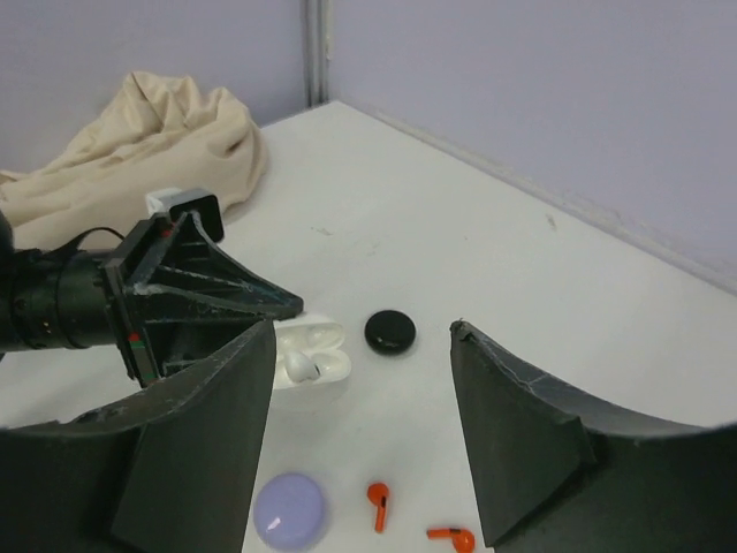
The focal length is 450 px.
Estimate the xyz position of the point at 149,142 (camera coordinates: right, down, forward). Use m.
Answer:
(-0.268, -0.166, 0.545)

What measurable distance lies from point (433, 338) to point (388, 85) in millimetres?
460

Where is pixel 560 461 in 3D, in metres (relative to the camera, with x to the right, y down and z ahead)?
(0.028, 0.027, 0.066)

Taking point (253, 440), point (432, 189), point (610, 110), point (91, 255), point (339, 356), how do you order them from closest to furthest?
1. point (253, 440)
2. point (339, 356)
3. point (91, 255)
4. point (610, 110)
5. point (432, 189)

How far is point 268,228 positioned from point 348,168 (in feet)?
0.559

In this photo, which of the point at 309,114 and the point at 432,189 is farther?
the point at 309,114

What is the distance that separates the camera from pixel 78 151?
0.563 metres

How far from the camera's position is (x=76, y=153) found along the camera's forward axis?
55.1 centimetres

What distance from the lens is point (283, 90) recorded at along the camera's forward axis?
789 millimetres

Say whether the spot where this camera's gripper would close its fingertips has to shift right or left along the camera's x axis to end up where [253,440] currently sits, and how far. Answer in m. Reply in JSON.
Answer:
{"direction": "left", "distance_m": 0.028}

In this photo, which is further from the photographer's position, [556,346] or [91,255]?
[556,346]

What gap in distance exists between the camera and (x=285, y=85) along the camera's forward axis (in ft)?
2.570

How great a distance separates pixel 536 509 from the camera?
2.97 inches

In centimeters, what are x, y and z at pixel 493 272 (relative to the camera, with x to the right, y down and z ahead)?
(14.2, -0.6, 51.0)

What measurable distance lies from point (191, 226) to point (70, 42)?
1.397ft

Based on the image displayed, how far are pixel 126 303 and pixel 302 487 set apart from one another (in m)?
0.184

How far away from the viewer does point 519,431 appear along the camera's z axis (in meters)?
0.083

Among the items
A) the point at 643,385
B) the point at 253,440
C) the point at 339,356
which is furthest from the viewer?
the point at 643,385

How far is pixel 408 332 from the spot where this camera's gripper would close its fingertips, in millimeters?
275

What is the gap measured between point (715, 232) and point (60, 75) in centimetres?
78.6

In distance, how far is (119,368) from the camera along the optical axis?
1.295 ft

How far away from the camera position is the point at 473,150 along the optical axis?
2.177 ft

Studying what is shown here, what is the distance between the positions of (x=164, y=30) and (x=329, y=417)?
556 millimetres

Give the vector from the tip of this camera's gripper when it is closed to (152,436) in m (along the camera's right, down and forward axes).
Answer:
(-0.029, 0.006, -0.086)

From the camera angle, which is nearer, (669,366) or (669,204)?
(669,366)

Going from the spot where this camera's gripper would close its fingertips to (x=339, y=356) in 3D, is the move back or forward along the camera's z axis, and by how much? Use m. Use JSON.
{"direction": "forward", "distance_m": 0.086}

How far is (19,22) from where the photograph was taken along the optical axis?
491 millimetres
